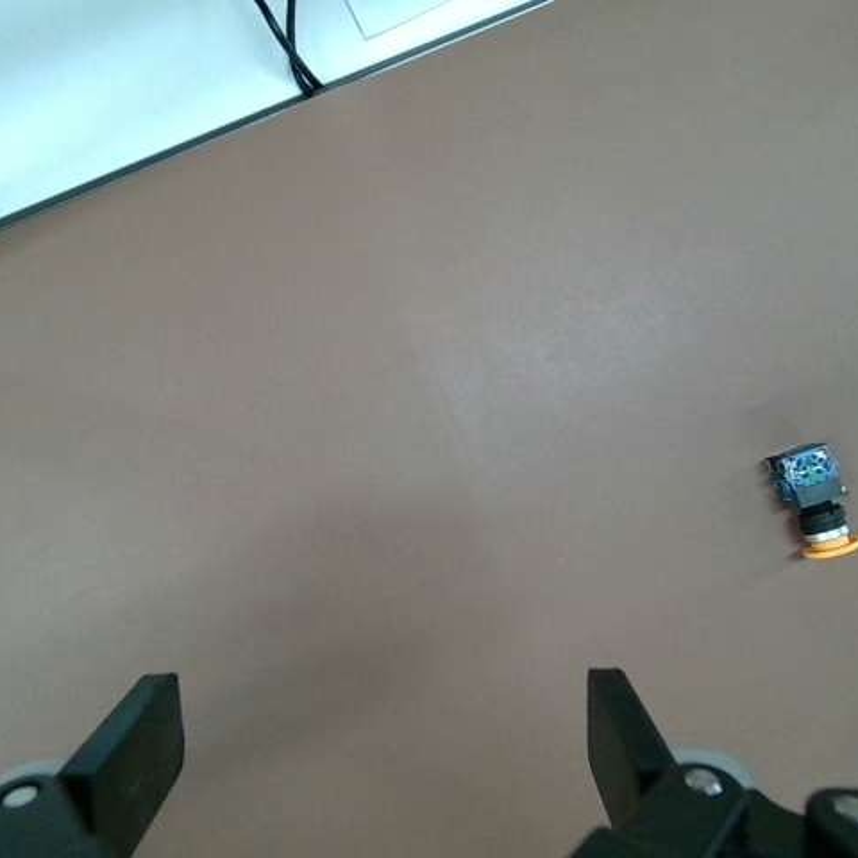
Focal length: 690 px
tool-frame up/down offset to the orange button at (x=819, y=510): Down by 3 cm.
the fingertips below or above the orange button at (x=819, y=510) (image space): Below.
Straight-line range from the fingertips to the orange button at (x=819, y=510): 43 cm.
